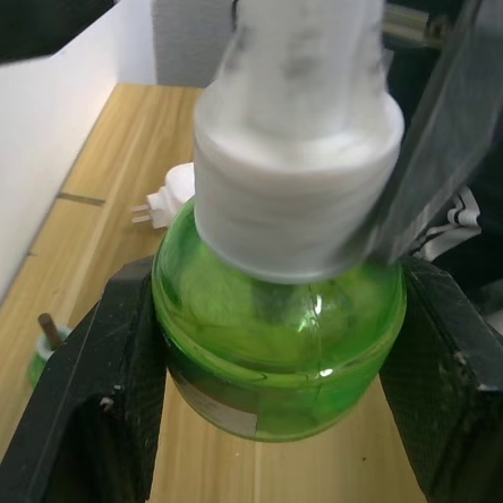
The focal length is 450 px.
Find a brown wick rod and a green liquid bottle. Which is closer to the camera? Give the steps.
Brown wick rod: at (48, 326), depth ≈ 22.8 cm
Green liquid bottle: at (272, 361), depth ≈ 6.1 cm
Depths: 6.1 < 22.8
Answer: green liquid bottle
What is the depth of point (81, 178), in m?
0.432
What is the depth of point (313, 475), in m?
0.249
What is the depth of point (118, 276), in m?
0.075
